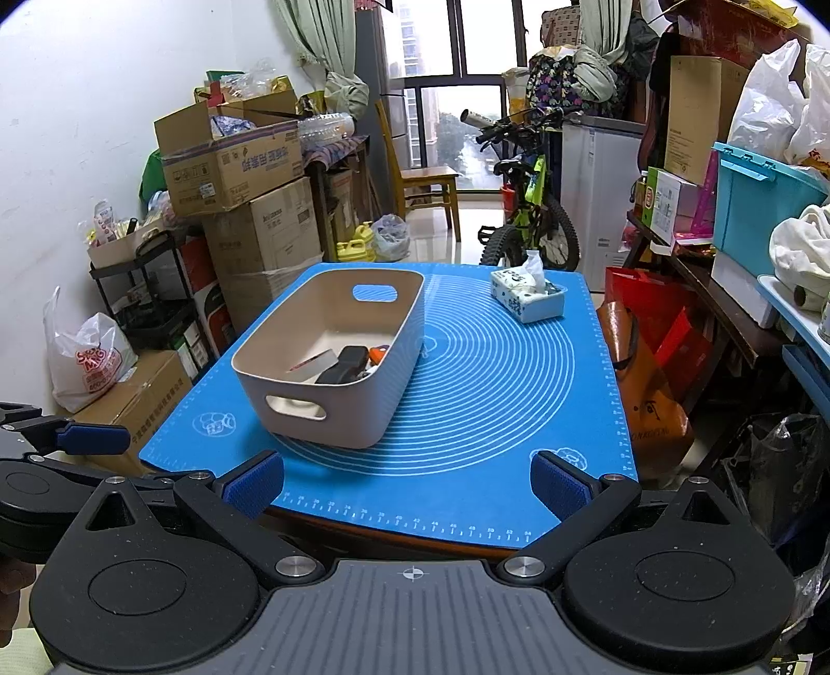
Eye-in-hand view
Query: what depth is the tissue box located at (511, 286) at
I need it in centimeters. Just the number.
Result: 69.2
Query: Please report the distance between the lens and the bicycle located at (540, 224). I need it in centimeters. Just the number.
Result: 126.6
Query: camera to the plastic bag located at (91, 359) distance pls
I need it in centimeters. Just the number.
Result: 91.2
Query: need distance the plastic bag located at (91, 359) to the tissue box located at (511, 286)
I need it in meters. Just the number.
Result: 1.222
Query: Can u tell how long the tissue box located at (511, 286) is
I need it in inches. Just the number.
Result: 6.0
